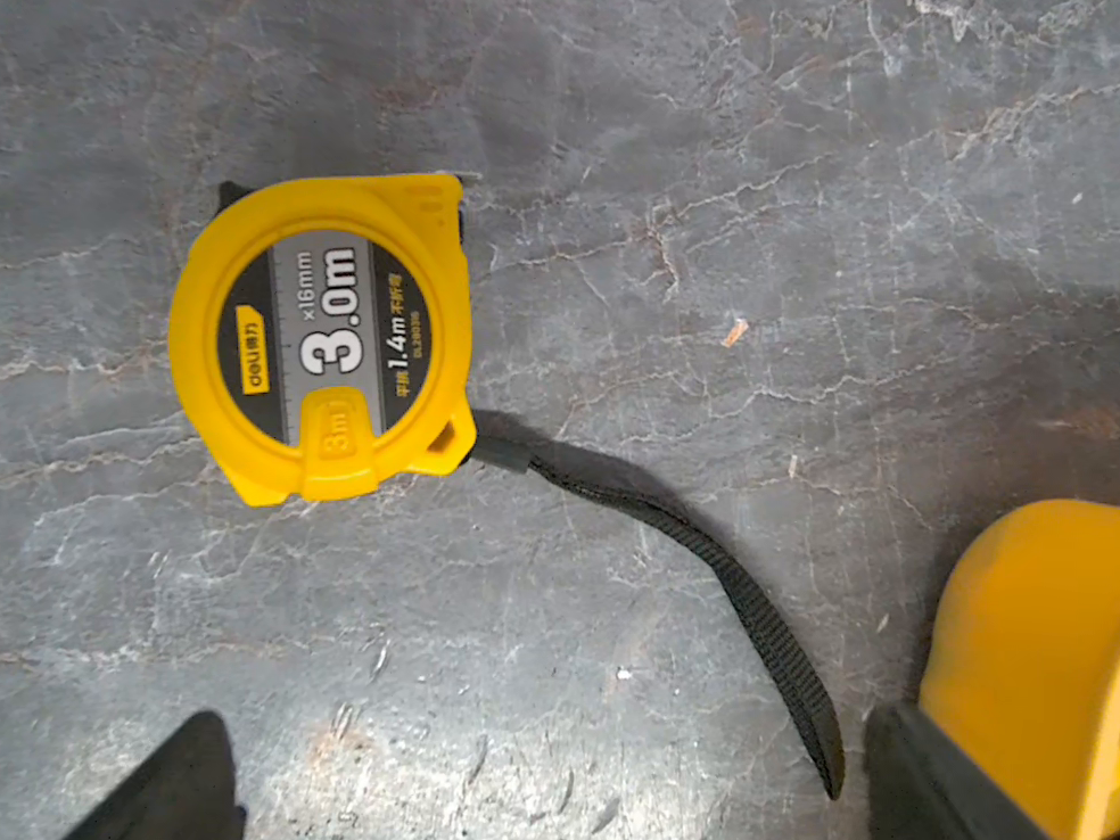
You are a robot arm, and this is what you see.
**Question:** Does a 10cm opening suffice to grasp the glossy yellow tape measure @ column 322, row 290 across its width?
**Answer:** Yep

